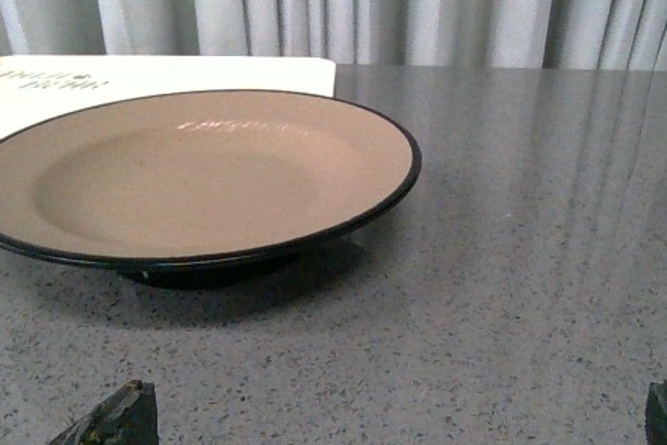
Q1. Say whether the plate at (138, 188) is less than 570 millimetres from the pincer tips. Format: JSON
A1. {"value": true}

